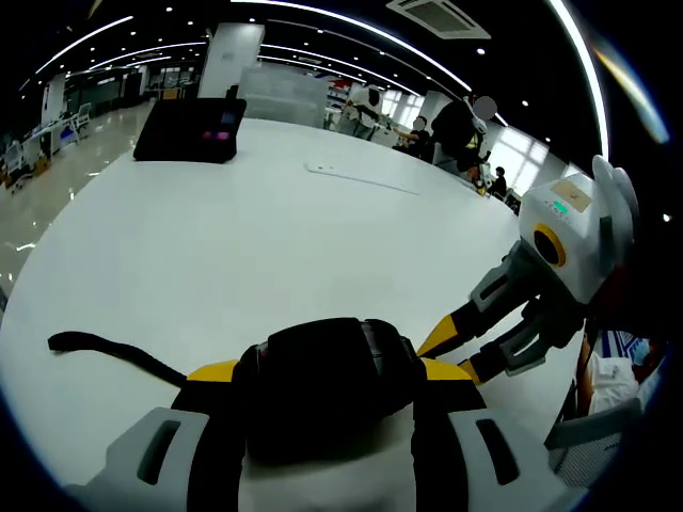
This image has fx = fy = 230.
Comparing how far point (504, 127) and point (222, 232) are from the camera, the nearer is point (222, 232).
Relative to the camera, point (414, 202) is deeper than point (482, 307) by 369 mm.
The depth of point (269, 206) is 299 mm.
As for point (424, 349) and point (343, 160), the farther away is point (343, 160).
